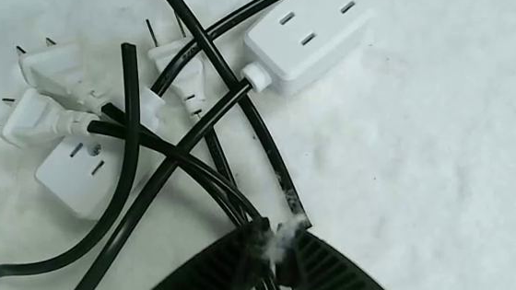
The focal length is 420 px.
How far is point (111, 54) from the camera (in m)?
0.195
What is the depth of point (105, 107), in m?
0.165
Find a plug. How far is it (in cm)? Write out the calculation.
Pixel: (310, 29)
Opposite edges: (275, 6), (328, 68)
Size in the image = sqrt((328 - 275)**2 + (68 - 6)**2) = 82 px
Actual size ~ 3.2 cm
Depth = focal length * actual size / size in the image = 420 * 3.2 / 82 = 16.4 cm
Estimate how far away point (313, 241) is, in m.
0.128
